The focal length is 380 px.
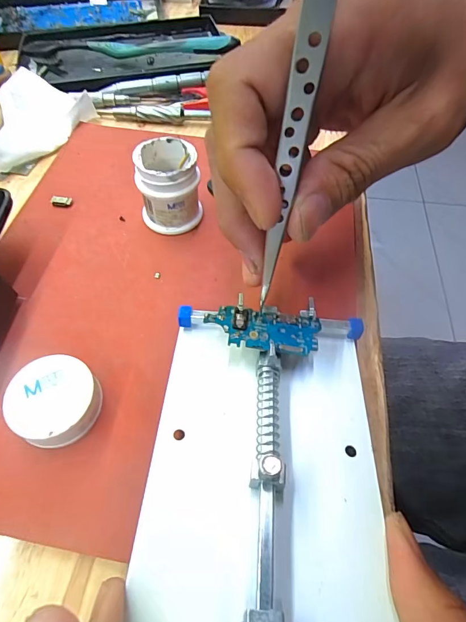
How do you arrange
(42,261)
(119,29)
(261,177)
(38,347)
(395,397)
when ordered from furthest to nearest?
(119,29)
(395,397)
(42,261)
(38,347)
(261,177)

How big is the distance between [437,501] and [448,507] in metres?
0.010

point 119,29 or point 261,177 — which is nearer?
point 261,177

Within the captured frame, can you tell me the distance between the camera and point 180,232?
21.3 centimetres

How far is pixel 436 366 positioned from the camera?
31.7cm

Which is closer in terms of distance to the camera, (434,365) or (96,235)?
(96,235)

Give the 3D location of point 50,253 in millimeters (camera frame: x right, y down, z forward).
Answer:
(-100, -31, 203)

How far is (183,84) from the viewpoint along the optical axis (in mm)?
299

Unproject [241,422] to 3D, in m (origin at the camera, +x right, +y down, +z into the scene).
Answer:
(0.003, 0.043, 0.147)

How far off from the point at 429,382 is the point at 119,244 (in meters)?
0.258

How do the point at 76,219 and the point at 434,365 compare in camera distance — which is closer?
the point at 76,219

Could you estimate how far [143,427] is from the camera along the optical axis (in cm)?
15.4

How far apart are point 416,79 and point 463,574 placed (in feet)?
1.027

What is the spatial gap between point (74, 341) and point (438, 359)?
288 mm

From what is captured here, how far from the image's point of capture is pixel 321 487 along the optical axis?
0.436ft

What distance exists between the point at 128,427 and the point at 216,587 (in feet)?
0.214

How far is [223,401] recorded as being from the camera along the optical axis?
0.502 ft

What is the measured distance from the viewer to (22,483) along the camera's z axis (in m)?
0.140

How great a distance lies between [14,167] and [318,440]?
25.2cm

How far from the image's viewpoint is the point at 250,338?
155 millimetres

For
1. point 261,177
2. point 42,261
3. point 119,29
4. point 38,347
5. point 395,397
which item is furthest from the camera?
point 119,29

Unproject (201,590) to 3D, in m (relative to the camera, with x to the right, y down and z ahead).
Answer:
(-0.009, 0.083, 0.112)

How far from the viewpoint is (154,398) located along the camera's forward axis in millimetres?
161
